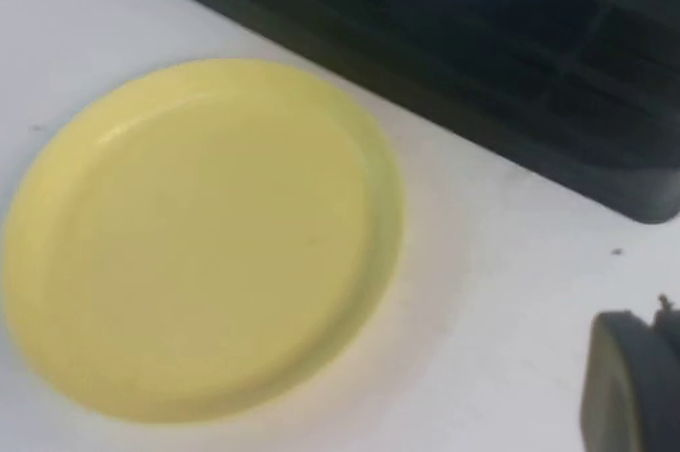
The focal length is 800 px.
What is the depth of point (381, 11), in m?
0.41
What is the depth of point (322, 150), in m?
0.41
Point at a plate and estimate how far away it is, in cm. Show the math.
Location: (201, 234)
Opposite edges: (11, 334), (388, 146)
Span in pixels = √((388 − 11)² + (334 − 146)²) = 421 px
True span ≈ 19.4 cm
Depth = focal length × true span / span in pixels = 800 × 19.4 / 421 = 36.9 cm
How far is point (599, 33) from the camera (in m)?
0.38
